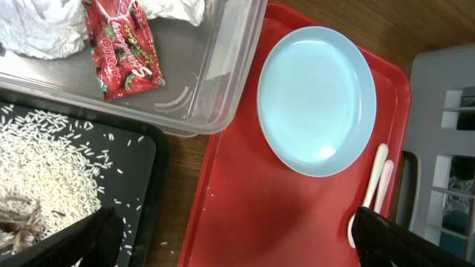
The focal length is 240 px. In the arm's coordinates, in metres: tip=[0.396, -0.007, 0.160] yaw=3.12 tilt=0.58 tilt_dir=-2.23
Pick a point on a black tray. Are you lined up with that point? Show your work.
Black tray: at (149, 174)
Going straight down, the gripper lands at: (177, 165)
Offset right in the image ≈ -0.028 m
Offset up in the image ≈ -0.009 m
Image right, in the arm's axes = (cos(yaw), sin(yaw)) = (cos(3.12), sin(3.12)) = (-1.000, 0.022)
Image up, in the arm's axes = (-sin(yaw), cos(yaw)) = (-0.022, -1.000)
Move = offset right × image right + offset up × image up = -0.028 × (-1.000, 0.022) + (-0.009) × (-0.022, -1.000) = (0.028, 0.008) m
Target = tip + move = (0.396, -0.007) + (0.028, 0.008) = (0.424, 0.001) m
Length of the move = √(0.028² + 0.008²) = 0.029 m
Lined up (within 0.02 m)? 0.029 ≥ 0.02, so no
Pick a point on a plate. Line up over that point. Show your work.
Plate: at (317, 100)
Going straight down, the gripper lands at: (177, 165)
Offset right in the image ≈ 0.176 m
Offset up in the image ≈ 0.079 m
Image right, in the arm's axes = (cos(yaw), sin(yaw)) = (cos(3.12), sin(3.12)) = (-1.000, 0.022)
Image up, in the arm's axes = (-sin(yaw), cos(yaw)) = (-0.022, -1.000)
Move = offset right × image right + offset up × image up = 0.176 × (-1.000, 0.022) + 0.079 × (-0.022, -1.000) = (-0.178, -0.075) m
Target = tip + move = (0.396, -0.007) + (-0.178, -0.075) = (0.218, -0.082) m
Length of the move = √((-0.178)² + (-0.075)²) = 0.193 m
Already lined up (within 0.02 m)? 0.193 ≥ 0.02, so no
